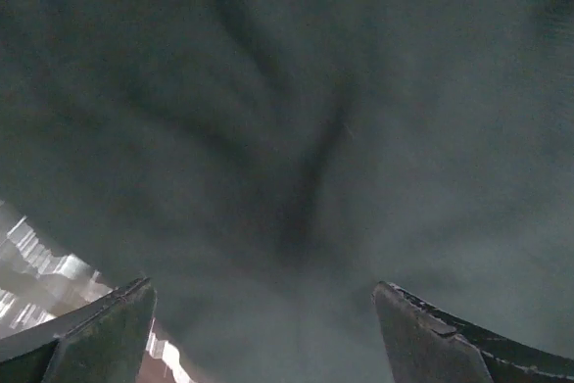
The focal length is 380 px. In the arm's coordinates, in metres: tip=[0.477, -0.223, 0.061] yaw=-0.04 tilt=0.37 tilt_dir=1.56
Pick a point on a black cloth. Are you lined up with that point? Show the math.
Black cloth: at (272, 157)
Where the gripper would land: (265, 240)
Error right in the picture ≈ 0.002 m
Error up in the picture ≈ 0.042 m
Picture right, in the arm's axes = (cos(yaw), sin(yaw)) = (cos(-0.04), sin(-0.04)) = (0.999, -0.040)
Picture up, in the arm's axes = (-sin(yaw), cos(yaw)) = (0.040, 0.999)
Move = error right × picture right + error up × picture up = 0.002 × (0.999, -0.040) + 0.042 × (0.040, 0.999) = (0.004, 0.042) m
Target = tip + move = (0.477, -0.223) + (0.004, 0.042) = (0.481, -0.181) m
Length of the move = √(0.004² + 0.042²) = 0.042 m
Lined up (within 0.02 m)? 0.042 ≥ 0.02, so no
